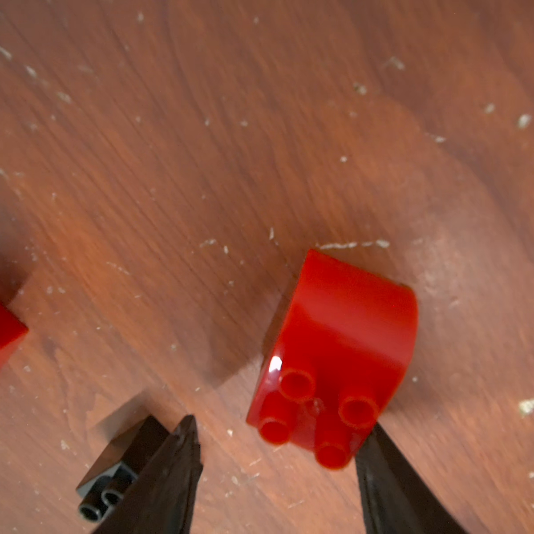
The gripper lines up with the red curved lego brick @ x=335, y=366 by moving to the right.
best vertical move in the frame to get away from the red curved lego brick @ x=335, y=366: down
